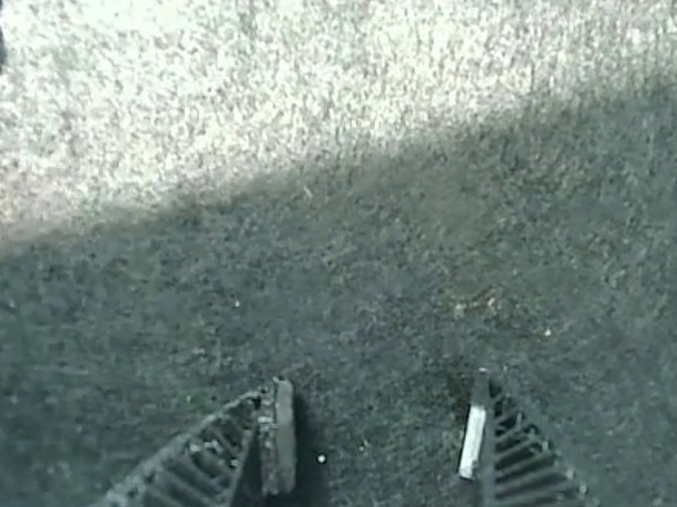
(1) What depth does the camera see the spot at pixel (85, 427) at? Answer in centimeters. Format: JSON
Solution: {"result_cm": 13.5}
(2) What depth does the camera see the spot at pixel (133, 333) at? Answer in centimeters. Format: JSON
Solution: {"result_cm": 14.0}
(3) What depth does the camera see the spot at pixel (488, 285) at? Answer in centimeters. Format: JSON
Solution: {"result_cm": 14.4}
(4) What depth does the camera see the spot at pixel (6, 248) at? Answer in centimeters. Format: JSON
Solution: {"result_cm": 13.9}
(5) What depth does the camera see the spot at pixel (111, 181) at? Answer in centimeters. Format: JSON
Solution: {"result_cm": 14.2}
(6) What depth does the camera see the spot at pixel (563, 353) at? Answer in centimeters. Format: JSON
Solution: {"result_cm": 14.3}
